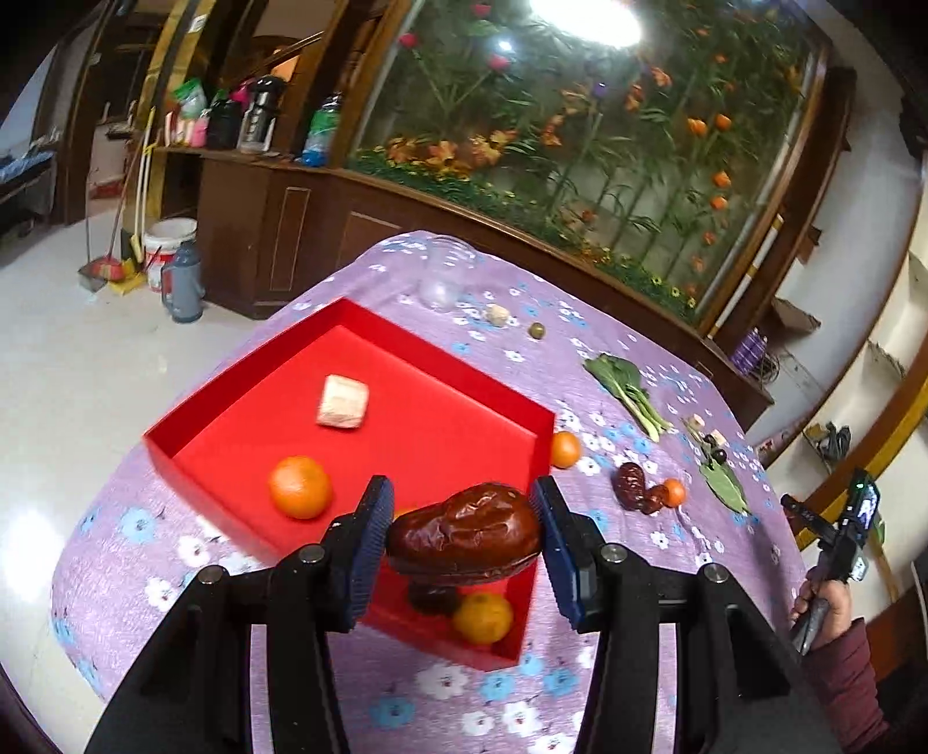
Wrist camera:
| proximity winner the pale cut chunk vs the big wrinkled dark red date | The big wrinkled dark red date. |
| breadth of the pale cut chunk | 3.3 centimeters. |
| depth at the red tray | 22.3 centimeters. |
